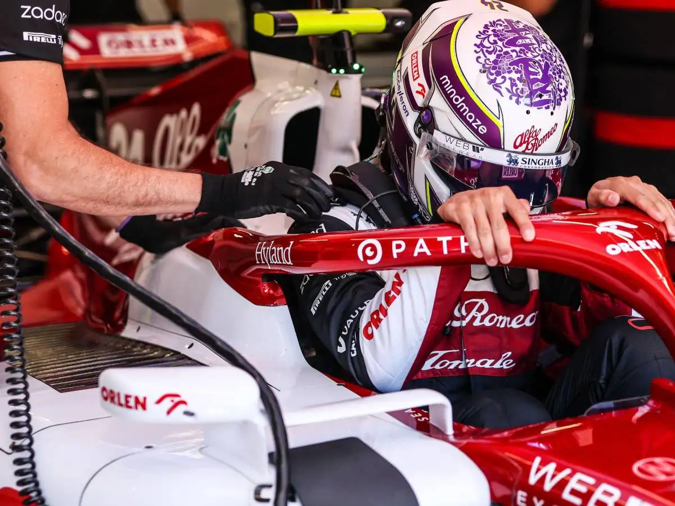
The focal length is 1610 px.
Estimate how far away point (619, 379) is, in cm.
235.6
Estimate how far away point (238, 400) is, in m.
1.996
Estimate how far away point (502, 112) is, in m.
2.380
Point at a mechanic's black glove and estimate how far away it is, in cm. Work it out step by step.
Pixel: (265, 191)
Edge pixels: (201, 195), (332, 191)
Size in pixels = sqrt((332 - 201)**2 + (195 - 191)**2) = 131 px
Physical size ~ 19.5 cm
Depth = focal length * physical size / size in pixels = 1610 * 19.5 / 131 = 239.7 cm
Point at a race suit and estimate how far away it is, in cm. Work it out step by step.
Pixel: (469, 329)
Edge pixels: (299, 300), (671, 365)
Size in pixels = sqrt((671 - 299)**2 + (365 - 300)**2) = 378 px
Physical size ~ 57.5 cm
Depth = focal length * physical size / size in pixels = 1610 * 57.5 / 378 = 244.9 cm
